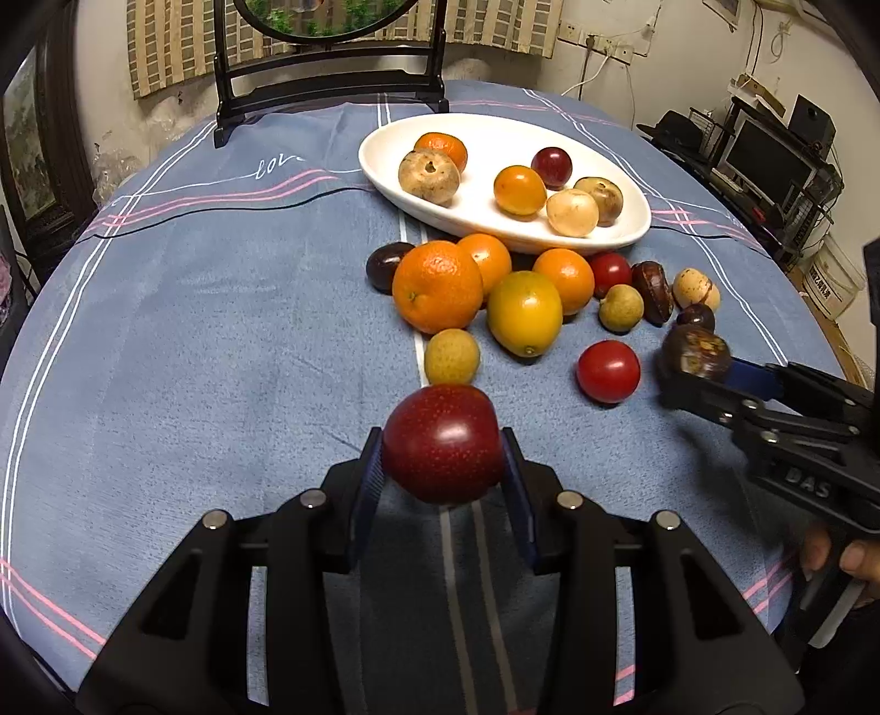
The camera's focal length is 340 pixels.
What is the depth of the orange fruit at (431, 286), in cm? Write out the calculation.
Physical size: about 4.2 cm
Edge pixels: (392, 294), (481, 278)
Size in the image = sqrt((481 - 392)^2 + (294 - 278)^2) = 90 px
Distance = focal length * physical size / size in the image = 340 * 4.2 / 90 = 15.9 cm
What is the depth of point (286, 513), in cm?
6.9
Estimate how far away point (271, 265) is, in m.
0.19
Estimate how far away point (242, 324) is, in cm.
16.3
